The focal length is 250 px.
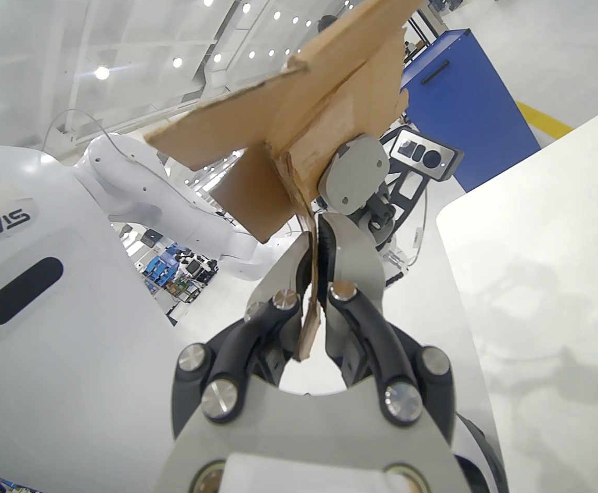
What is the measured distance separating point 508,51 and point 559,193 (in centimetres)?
336.7

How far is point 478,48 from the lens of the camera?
0.966 meters

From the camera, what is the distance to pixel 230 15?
4.828m

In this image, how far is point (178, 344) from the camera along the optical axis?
1.160ft

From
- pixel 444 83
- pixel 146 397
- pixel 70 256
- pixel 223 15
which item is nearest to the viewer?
pixel 70 256

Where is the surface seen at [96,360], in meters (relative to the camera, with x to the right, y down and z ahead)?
(-0.197, 0.112, 0.245)

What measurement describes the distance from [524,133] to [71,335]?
1751mm

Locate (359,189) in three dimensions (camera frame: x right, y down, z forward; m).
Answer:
(0.049, -0.044, 0.189)

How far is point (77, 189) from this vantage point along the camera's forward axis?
0.269m

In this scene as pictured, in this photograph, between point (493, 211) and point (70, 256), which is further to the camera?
point (493, 211)

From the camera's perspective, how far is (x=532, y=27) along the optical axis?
2.283 m

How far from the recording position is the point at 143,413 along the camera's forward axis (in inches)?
10.79

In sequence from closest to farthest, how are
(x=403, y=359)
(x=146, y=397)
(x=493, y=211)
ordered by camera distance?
1. (x=403, y=359)
2. (x=146, y=397)
3. (x=493, y=211)

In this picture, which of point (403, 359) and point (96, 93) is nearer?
point (403, 359)

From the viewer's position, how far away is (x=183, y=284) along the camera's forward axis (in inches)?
192.79

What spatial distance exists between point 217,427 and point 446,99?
4.944 feet

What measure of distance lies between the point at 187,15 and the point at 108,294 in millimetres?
6162

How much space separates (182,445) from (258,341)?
3.0 centimetres

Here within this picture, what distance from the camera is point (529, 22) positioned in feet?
7.909

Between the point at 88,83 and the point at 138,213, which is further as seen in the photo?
the point at 88,83

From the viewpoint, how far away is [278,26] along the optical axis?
529.4 centimetres

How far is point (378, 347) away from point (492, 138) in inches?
63.01

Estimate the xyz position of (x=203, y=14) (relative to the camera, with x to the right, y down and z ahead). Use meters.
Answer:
(-1.842, -4.450, 4.400)
